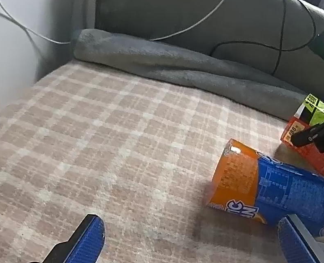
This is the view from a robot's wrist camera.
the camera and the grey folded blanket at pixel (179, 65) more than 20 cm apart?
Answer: Yes
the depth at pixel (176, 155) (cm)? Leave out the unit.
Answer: 26.5
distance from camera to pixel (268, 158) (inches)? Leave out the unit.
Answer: 7.8
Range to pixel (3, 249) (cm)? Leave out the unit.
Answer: 14.5
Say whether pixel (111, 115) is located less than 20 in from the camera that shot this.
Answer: Yes
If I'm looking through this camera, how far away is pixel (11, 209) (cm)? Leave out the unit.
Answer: 17.3
